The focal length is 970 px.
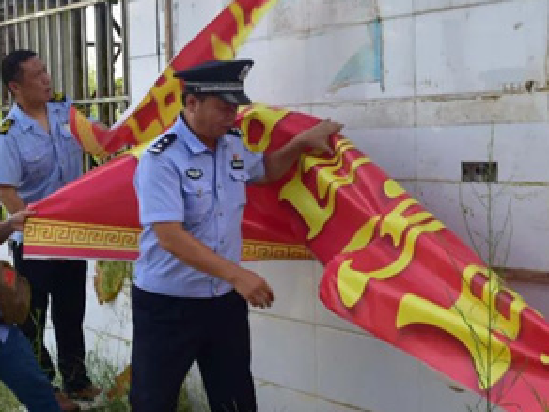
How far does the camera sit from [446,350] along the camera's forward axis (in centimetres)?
303

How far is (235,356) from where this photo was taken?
3711 millimetres

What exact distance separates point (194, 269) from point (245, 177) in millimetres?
418

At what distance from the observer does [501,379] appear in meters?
2.88

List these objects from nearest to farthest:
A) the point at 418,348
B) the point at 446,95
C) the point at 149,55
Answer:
1. the point at 418,348
2. the point at 446,95
3. the point at 149,55

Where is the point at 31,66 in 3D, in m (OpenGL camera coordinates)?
(-1.20, 0.69, -4.91)

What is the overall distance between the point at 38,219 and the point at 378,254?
5.03 feet

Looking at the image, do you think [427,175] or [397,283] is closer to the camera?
[397,283]

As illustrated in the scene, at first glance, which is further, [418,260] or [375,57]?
[375,57]

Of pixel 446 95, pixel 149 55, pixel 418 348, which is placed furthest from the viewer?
pixel 149 55

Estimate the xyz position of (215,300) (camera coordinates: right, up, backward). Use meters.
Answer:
(-0.21, -0.34, -3.61)

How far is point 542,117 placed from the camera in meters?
3.33

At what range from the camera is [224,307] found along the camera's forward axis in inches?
144

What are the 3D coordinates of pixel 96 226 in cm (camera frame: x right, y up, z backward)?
(-73, -8, -409)

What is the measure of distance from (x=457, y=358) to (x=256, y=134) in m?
1.52

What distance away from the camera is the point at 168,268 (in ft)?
11.6

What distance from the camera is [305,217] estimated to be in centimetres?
380

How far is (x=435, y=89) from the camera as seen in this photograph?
3754 mm

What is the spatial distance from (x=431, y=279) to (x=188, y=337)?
3.14 feet

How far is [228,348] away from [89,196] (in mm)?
897

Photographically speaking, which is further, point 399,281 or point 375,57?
point 375,57

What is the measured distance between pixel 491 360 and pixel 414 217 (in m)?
0.67

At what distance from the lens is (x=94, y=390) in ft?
17.0
